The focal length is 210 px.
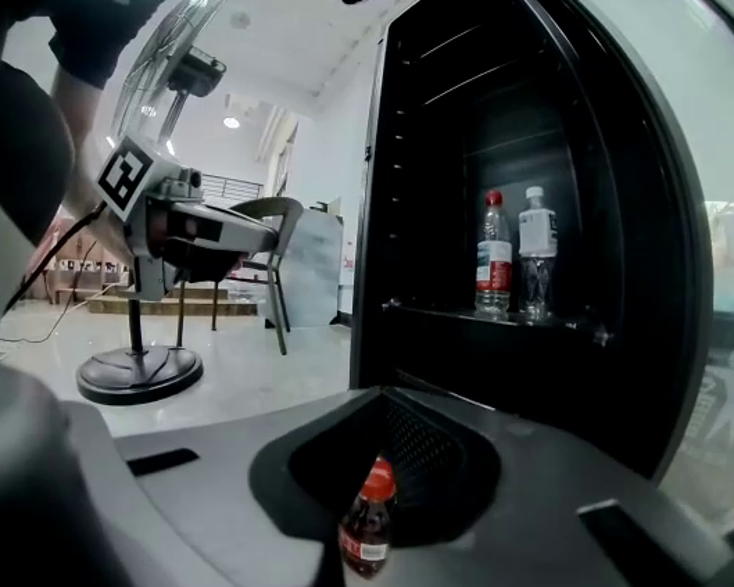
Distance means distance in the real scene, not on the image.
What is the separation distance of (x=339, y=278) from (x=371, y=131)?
128.4cm

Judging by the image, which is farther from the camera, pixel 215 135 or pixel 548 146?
pixel 215 135

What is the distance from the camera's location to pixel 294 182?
10.161 ft

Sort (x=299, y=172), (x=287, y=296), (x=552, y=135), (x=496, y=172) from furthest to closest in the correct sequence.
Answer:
(x=299, y=172) → (x=287, y=296) → (x=496, y=172) → (x=552, y=135)

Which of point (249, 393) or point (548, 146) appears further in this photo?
point (249, 393)

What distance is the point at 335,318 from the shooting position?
1610 millimetres

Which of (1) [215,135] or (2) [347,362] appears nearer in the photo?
(2) [347,362]

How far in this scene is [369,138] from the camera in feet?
1.145

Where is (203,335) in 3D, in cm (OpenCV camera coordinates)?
(-90.2, 22.9, 99.4)

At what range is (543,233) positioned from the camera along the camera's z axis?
0.261m

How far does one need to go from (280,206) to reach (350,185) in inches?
36.94

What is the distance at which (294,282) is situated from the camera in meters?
1.422

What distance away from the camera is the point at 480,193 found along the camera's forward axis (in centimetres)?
48.3

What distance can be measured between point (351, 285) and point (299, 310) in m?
0.414

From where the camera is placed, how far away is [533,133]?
13.43 inches

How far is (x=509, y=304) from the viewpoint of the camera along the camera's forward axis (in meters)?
0.350

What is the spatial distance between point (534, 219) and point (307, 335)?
1207 mm

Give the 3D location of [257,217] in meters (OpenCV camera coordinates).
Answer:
(-0.451, -0.309, 0.782)

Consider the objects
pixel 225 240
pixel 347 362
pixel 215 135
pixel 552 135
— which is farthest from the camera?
pixel 215 135

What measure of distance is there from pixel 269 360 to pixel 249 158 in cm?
822.9

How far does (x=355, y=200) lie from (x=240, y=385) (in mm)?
1494

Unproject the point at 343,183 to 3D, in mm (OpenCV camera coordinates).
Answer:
(-213, -942, 1676)

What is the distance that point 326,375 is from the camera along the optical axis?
0.673 metres
